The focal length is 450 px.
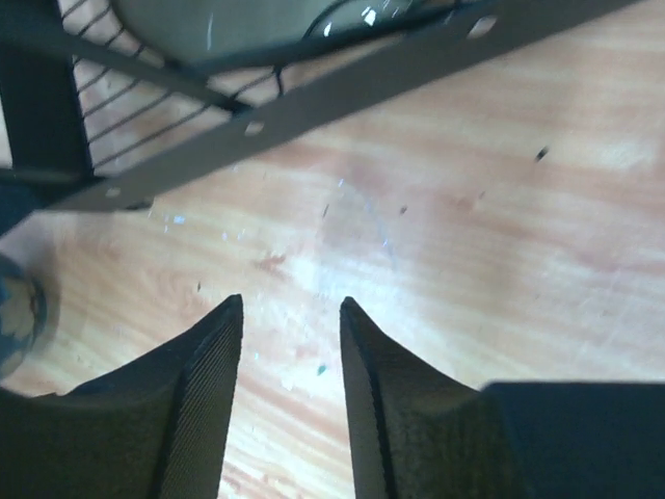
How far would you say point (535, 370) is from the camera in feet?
0.672

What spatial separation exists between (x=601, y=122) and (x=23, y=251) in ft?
1.352

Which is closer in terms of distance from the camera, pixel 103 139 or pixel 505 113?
pixel 505 113

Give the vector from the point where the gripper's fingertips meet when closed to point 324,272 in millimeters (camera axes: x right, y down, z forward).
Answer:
(9, -6, 97)

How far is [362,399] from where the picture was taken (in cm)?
8.6

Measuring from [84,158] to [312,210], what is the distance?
0.555 ft

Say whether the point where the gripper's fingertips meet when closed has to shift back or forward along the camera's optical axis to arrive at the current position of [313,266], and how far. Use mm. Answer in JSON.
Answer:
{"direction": "forward", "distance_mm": 99}

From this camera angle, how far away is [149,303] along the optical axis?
30.2 centimetres

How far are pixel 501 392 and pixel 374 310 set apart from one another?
7.91 inches

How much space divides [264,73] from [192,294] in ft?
0.471

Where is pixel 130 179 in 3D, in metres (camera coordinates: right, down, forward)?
(-0.105, -0.036, 0.225)

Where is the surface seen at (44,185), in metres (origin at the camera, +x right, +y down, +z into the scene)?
(-0.153, -0.034, 0.227)

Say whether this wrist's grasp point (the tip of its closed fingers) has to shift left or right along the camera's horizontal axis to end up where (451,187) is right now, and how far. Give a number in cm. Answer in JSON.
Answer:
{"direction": "right", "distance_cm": 7.0}

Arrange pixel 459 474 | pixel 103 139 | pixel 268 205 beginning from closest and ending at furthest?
pixel 459 474
pixel 268 205
pixel 103 139

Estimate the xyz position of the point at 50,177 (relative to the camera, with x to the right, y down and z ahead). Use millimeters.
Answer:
(-151, -39, 229)

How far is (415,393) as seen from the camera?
0.243 ft

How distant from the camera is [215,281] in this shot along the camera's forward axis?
0.277 m

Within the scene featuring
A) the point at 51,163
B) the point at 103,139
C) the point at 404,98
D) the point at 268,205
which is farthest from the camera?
the point at 103,139

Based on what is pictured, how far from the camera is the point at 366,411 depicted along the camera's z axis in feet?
0.266

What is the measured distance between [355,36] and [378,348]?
0.182 meters

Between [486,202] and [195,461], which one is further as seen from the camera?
[486,202]

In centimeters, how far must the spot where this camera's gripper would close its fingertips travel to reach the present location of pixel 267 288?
11.5

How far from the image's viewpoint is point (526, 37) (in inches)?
7.37

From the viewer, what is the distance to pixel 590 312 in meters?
0.195

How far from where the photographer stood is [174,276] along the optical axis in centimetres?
29.1

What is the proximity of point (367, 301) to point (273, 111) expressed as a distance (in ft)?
0.351

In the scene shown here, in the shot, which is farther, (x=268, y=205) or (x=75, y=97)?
(x=75, y=97)
